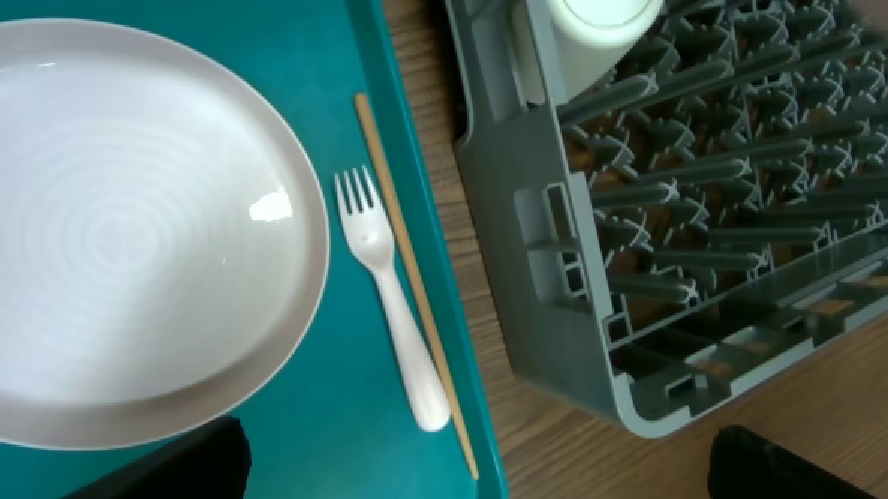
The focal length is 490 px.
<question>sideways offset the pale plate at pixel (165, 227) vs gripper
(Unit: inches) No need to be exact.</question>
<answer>left by 6</answer>
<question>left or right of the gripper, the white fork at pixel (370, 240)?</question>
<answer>left</answer>
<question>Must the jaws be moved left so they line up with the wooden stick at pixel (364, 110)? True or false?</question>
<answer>true</answer>
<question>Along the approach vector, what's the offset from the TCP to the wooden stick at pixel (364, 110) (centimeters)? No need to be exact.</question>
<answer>20</answer>
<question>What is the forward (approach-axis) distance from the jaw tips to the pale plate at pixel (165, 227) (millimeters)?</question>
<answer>146</answer>
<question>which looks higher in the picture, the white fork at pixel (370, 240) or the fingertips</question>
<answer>the white fork at pixel (370, 240)</answer>
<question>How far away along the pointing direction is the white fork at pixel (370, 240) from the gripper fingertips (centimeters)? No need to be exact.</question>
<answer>18</answer>
